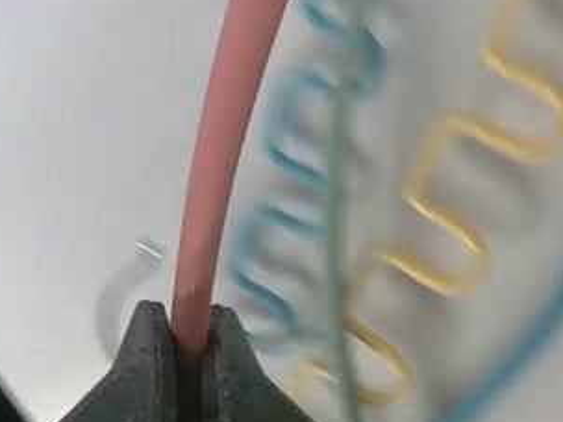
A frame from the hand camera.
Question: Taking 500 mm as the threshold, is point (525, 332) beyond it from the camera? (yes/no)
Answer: No.

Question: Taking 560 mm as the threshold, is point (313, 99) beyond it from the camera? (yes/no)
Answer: No.

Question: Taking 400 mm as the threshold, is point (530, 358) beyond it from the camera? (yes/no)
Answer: No.

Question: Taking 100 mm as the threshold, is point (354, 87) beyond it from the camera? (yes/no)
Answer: Yes.

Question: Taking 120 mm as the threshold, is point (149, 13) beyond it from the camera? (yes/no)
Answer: Yes.

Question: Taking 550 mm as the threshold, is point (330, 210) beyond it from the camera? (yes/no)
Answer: No.

